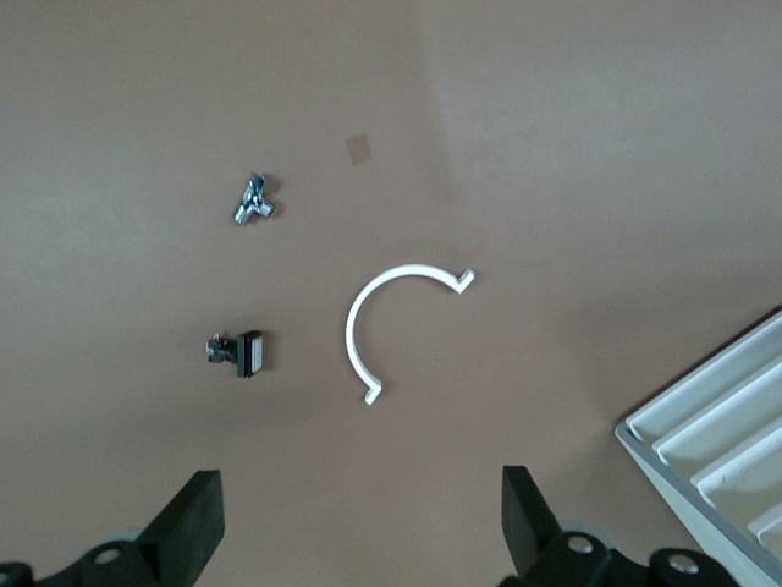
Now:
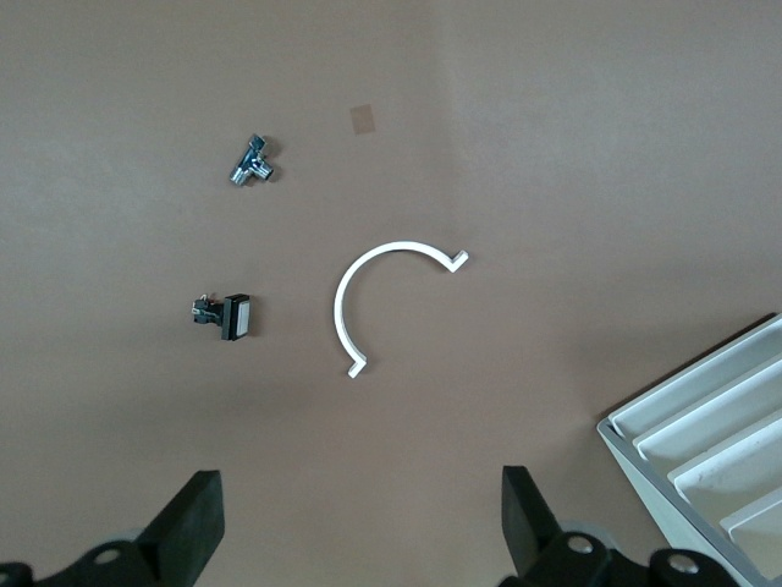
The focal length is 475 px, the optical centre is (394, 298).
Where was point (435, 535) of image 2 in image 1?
[463, 550]
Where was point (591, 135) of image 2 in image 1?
[586, 145]
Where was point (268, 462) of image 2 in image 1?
[292, 493]
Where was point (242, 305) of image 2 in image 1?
[255, 341]
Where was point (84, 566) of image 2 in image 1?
on the gripper
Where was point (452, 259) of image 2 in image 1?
[458, 280]
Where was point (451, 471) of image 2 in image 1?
[474, 487]
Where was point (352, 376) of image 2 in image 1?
[369, 402]
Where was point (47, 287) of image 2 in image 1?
[62, 340]
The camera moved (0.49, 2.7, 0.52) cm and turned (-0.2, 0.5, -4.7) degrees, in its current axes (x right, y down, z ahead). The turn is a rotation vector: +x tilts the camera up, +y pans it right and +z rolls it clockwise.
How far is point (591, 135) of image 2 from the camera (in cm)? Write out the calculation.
In image 1: (586, 145)
Lens distortion: small
With the camera's turn undone = (586, 145) rotated by (0.2, -0.5, 4.7) degrees = (593, 160)
Parallax in y = 160 - 135 = 25 px
Pixels from centre = 160 - 298 = -138 px
Depth = (focal length * move down - pixels from centre * move ahead) / parallax = (475 * 2.7 - (-138) * 0.52) / 25 = (1282.5 - (-71.76)) / 25 = 1354.26 / 25 = 54.2 cm
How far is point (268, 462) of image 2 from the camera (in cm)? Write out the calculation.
In image 1: (292, 493)
Lens distortion: small
With the camera's turn undone = (292, 493) rotated by (0.2, -0.5, 4.7) degrees = (272, 482)
Parallax in y = 482 - 462 = 20 px
Pixels from centre = 482 - 298 = 184 px
Depth = (focal length * move down - pixels from centre * move ahead) / parallax = (475 * 2.7 - 184 * 0.52) / 20 = (1282.5 - 95.68) / 20 = 1186.82 / 20 = 59.3 cm
